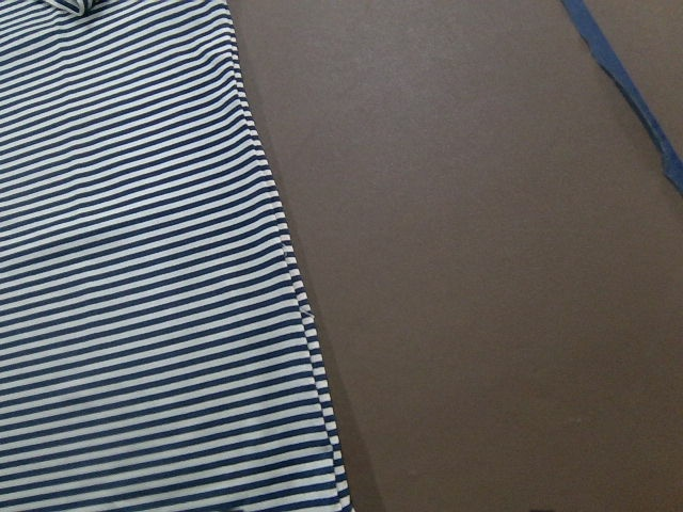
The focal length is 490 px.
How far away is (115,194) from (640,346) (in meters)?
0.28

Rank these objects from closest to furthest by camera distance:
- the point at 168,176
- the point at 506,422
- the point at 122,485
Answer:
the point at 506,422, the point at 122,485, the point at 168,176

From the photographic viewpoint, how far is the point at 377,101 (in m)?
0.26

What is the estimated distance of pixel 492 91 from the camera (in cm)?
25.4

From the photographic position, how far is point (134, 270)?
10.49 inches

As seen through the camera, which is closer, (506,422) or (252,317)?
(506,422)

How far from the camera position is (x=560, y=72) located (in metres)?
0.25

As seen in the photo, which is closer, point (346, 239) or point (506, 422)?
point (506, 422)

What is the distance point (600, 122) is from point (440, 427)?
16.5 centimetres

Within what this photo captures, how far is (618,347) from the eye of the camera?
8.56 inches

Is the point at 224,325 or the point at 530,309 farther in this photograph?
the point at 224,325

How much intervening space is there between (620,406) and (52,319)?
0.935 ft

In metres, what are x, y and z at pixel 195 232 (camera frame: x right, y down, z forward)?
(-0.079, -0.012, 0.265)

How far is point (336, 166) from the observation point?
261 mm

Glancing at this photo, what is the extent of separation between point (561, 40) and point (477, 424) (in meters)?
0.20

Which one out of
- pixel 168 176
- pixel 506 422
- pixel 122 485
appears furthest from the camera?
pixel 168 176

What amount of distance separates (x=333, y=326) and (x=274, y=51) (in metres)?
0.16

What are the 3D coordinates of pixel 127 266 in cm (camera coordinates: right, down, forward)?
(-11.7, 0.6, 26.8)

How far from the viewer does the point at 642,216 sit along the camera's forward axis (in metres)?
0.23

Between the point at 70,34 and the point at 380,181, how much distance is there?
22.3cm

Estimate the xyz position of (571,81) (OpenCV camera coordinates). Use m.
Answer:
(0.115, -0.087, 0.247)

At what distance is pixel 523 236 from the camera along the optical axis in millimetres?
235

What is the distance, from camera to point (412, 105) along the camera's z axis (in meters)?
0.26
